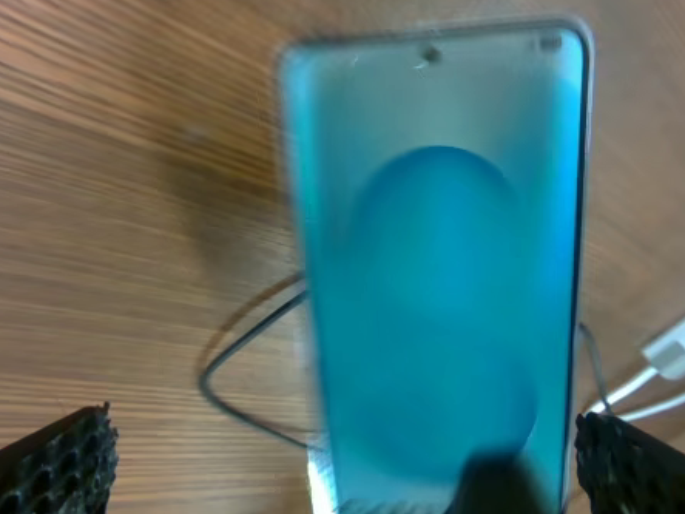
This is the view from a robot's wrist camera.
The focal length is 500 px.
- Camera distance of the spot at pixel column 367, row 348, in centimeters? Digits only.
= 13.6
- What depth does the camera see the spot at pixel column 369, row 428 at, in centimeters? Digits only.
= 14.4
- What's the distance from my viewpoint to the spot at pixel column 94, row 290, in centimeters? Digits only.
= 19.1
